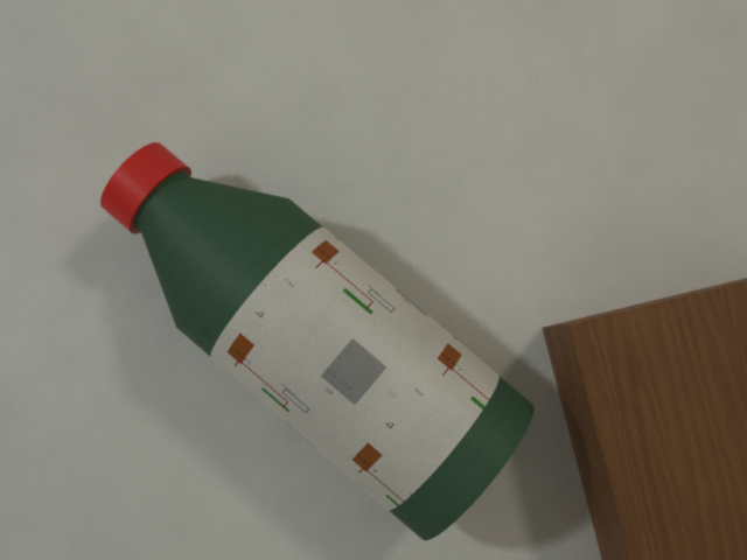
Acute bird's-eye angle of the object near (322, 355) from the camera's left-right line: 40 deg
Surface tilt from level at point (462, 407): 25 deg
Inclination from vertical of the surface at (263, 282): 85 deg
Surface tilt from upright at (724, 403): 90 deg
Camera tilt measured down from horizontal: 85 deg
